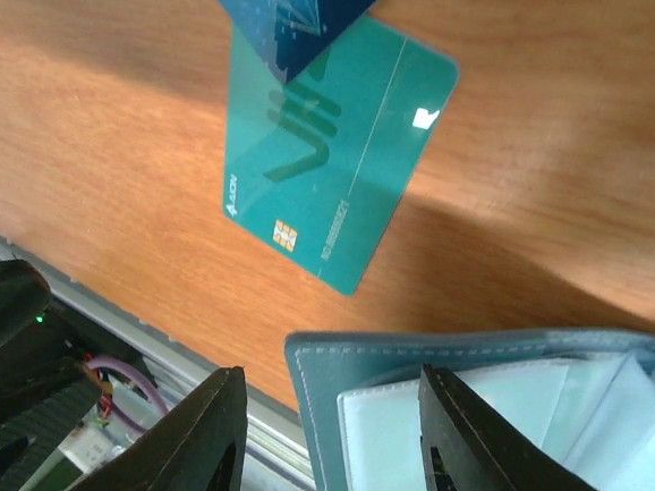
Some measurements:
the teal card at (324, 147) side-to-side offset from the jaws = Left: 0.2 centimeters.
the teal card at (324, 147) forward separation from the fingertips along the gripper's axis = 3.9 centimeters.
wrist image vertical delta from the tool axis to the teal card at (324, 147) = Up: 4.2 centimeters.
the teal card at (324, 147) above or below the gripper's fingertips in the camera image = Above.
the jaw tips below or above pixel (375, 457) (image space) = Above.
